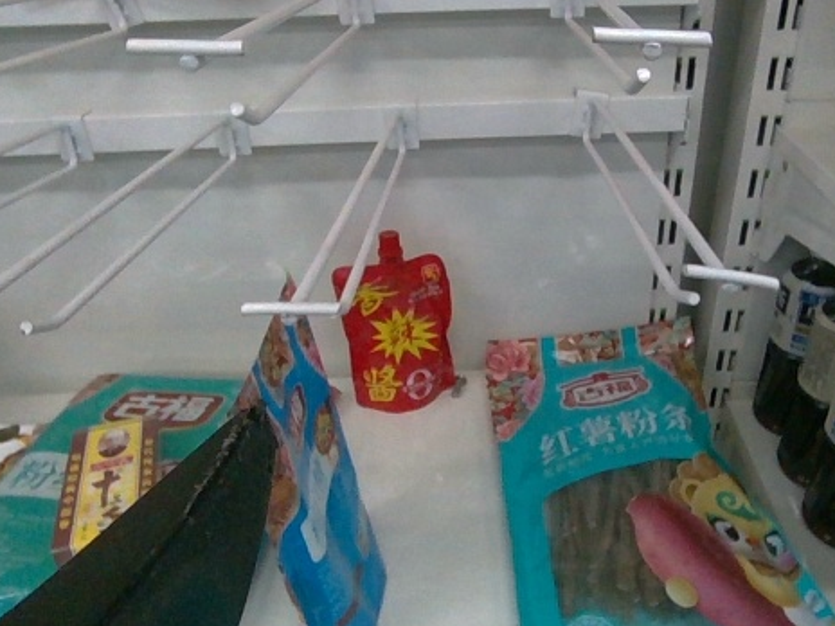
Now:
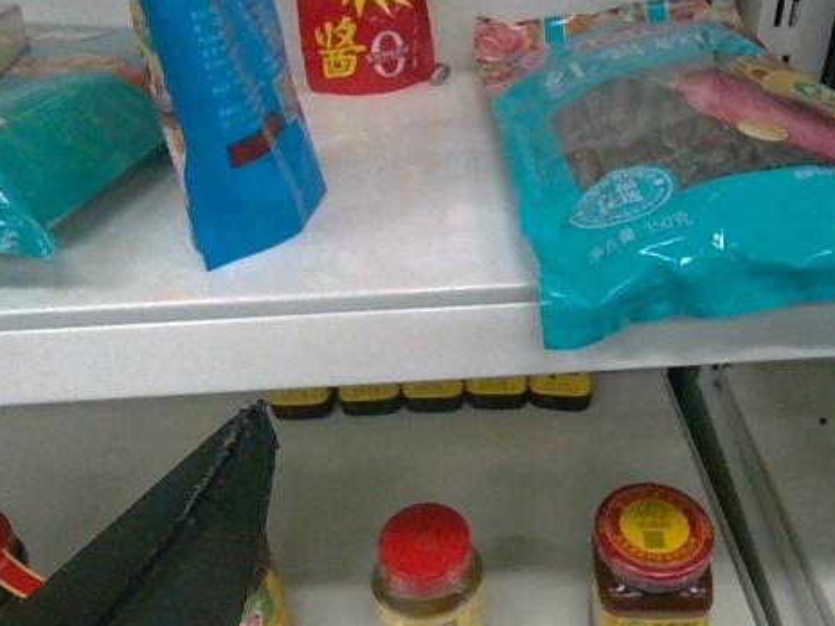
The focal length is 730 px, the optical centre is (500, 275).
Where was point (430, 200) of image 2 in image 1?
[459, 590]
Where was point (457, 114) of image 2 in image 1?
[473, 446]
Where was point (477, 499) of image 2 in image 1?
out of view
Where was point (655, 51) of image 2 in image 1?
[620, 440]
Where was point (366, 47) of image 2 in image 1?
[402, 383]
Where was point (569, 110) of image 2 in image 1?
[557, 500]
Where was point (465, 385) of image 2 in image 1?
hidden
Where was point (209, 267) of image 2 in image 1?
out of view
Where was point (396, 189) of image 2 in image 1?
[434, 573]
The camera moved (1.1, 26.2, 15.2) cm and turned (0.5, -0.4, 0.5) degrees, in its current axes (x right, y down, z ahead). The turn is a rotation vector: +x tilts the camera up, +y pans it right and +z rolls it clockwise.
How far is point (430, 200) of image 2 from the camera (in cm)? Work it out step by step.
Same point in image 1: (459, 590)
Lens distortion: small
With the camera's turn undone = (459, 590) rotated by (-0.5, 0.4, -0.5) degrees = (467, 598)
Parallax in y = 598 − 200 = 398 px
Pixels from centre = 598 − 275 = 323 px
Depth = (focal length × move down − pixels from centre × move ahead) / parallax = (730 × 26.2 − 323 × 15.2) / 398 = (19126 − 4909.6) / 398 = 14216.4 / 398 = 35.7 cm
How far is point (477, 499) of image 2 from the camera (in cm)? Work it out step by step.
Same point in image 1: out of view, so can't triangulate
Depth by eye ≈ 58.7 cm
